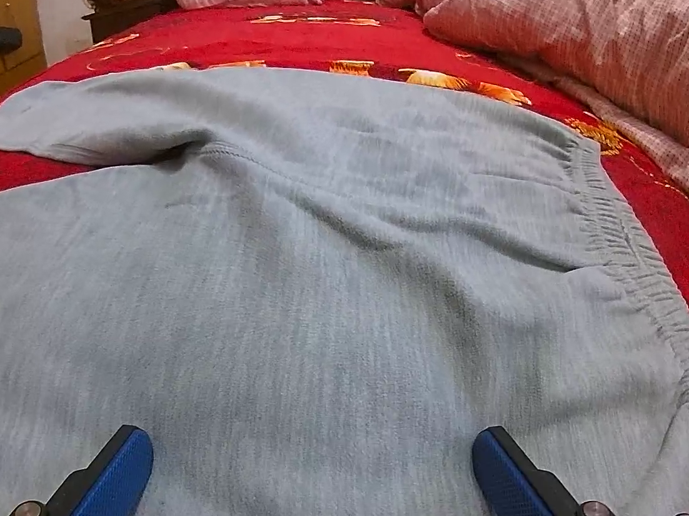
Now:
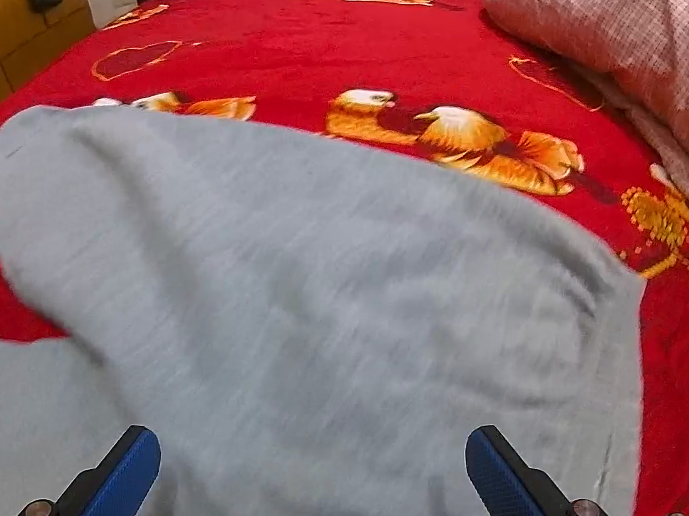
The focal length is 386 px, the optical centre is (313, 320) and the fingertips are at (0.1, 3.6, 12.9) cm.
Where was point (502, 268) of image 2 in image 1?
[493, 136]
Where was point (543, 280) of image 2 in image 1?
[524, 142]
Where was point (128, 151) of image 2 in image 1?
[165, 80]
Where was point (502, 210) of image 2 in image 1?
[482, 105]
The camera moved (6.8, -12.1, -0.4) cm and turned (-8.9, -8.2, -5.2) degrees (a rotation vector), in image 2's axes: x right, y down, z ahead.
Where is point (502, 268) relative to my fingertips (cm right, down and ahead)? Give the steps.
In image 1: (493, 136)
Lens distortion: too large to triangulate
Estimated depth ≈ 18.4 cm
Right of the camera ≈ 9.9 cm
Down from the camera ≈ -2.7 cm
From the fingertips = (right, down, depth) - fingertips = (9.9, -2.7, 18.4) - (0.1, 3.6, 12.9) = (9.8, -6.3, 5.5) cm
Between the fingers? no
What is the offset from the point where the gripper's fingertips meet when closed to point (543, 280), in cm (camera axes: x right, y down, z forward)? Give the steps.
In image 1: (524, 142)
Lens distortion: too large to triangulate
Estimated depth ≈ 17.9 cm
Right of the camera ≈ 12.2 cm
Down from the camera ≈ -2.1 cm
From the fingertips = (right, down, depth) - fingertips = (12.2, -2.1, 17.9) - (0.1, 3.6, 12.9) = (12.1, -5.7, 5.0) cm
Between the fingers? no
